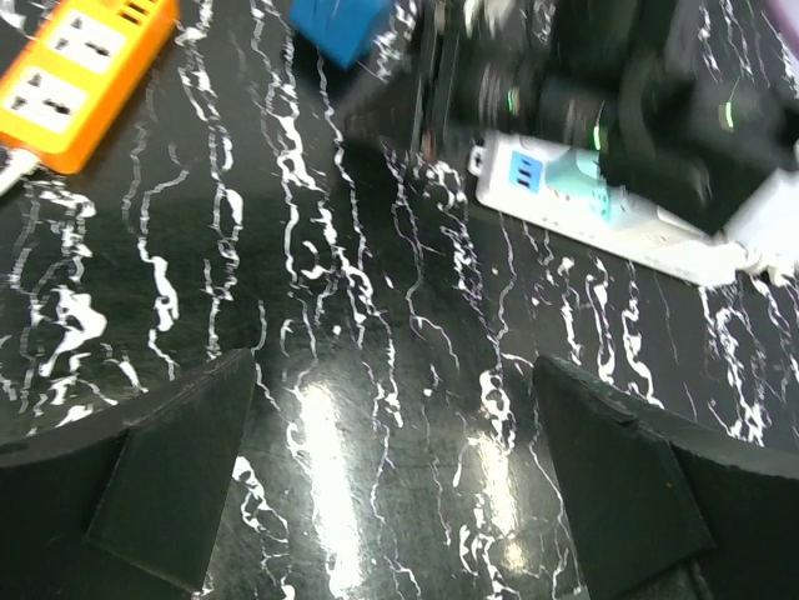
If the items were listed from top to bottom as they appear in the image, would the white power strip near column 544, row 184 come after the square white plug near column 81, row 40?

Yes.

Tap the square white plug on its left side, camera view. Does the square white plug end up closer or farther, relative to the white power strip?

Closer.

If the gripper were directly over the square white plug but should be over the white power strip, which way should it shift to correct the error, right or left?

Right.

